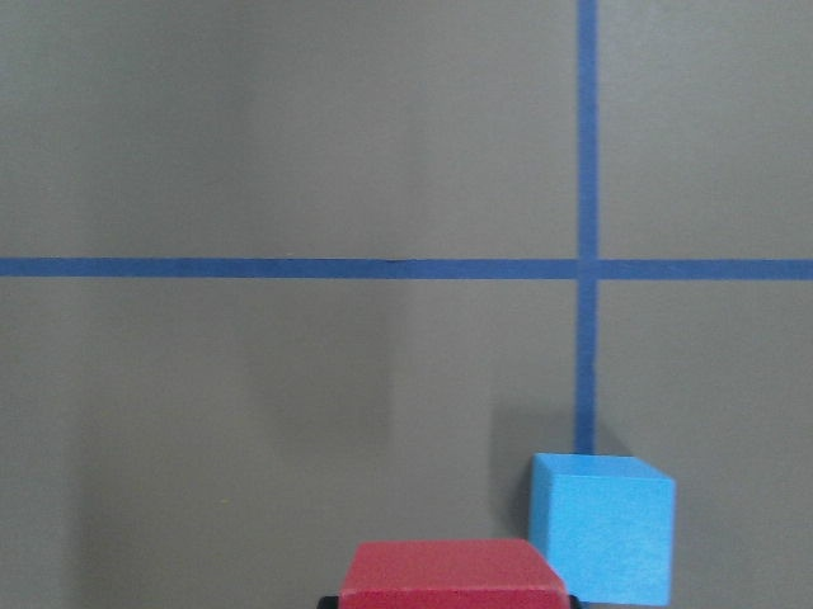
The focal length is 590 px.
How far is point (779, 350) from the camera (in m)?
0.282
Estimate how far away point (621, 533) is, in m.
0.232
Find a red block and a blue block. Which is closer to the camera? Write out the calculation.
Red block: pixel (466, 574), depth ≈ 14.3 cm
Blue block: pixel (602, 510), depth ≈ 23.4 cm
Compare the depths: 14.3 < 23.4
Closer: red block
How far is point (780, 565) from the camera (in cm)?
27.6
